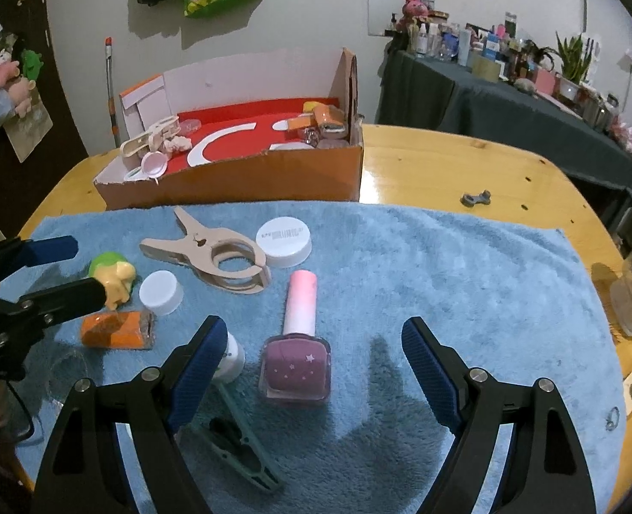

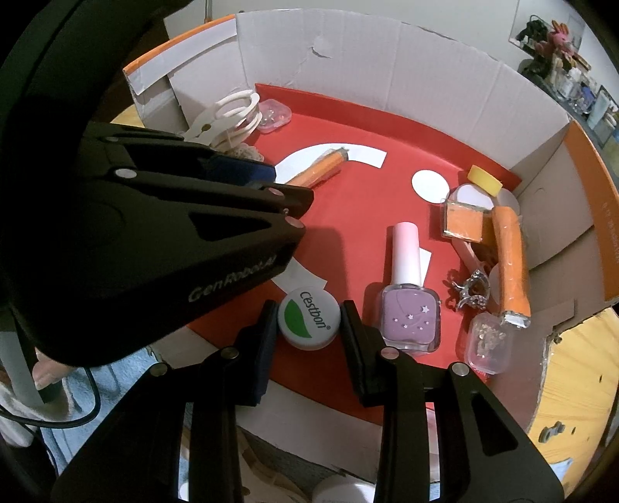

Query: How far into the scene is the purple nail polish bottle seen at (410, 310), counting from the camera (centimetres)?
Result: 11.7 cm
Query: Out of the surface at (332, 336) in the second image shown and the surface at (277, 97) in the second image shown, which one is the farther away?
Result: the surface at (277, 97) in the second image shown
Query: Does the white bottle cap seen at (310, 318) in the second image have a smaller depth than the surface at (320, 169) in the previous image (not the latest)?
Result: yes
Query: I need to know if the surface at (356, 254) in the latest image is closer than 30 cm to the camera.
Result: yes
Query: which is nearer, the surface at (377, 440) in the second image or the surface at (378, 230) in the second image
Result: the surface at (377, 440) in the second image
